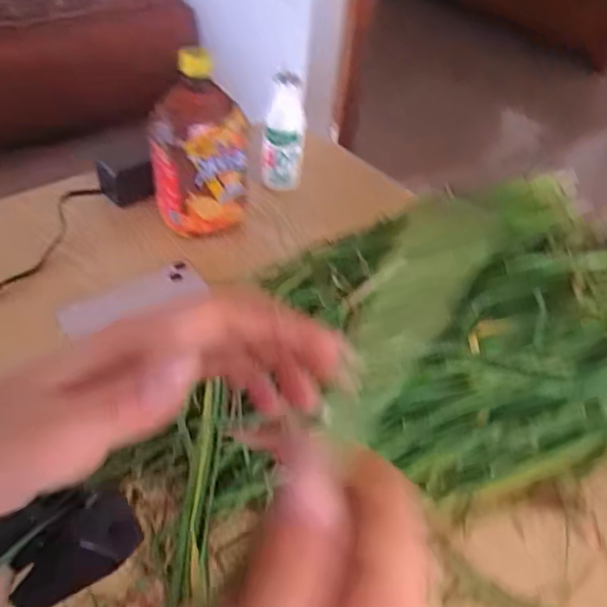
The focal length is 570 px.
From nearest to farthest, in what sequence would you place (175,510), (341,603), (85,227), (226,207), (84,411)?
(341,603) → (84,411) → (175,510) → (226,207) → (85,227)

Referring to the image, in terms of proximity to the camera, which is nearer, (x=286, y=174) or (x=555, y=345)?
(x=555, y=345)

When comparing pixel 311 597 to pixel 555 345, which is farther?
pixel 555 345

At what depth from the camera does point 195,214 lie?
2.170 ft

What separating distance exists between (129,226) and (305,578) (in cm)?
66.1

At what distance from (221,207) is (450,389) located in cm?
34.2

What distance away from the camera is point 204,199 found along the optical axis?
0.64 metres

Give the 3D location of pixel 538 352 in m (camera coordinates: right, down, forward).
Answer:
(0.190, 0.040, 0.466)

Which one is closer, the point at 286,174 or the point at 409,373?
the point at 409,373

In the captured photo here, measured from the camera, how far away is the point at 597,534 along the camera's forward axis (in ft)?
1.47

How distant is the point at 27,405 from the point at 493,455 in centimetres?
35.8

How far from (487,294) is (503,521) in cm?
18.5

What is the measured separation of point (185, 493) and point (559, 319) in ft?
1.10

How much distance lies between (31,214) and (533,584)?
2.129 ft

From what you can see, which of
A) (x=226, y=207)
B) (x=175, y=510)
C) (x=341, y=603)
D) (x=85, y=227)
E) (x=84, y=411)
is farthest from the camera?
(x=85, y=227)

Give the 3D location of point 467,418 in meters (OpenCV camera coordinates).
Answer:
(0.124, 0.087, 0.436)

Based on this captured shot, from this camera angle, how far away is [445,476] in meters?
0.44

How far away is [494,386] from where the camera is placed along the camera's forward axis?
0.44 meters

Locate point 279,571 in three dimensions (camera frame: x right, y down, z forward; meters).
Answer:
(-0.006, 0.068, 0.146)

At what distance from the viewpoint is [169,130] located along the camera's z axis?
59.6cm

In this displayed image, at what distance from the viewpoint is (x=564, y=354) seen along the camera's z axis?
469 mm

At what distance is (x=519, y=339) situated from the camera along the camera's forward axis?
18.48 inches

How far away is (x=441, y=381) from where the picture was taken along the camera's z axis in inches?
17.61
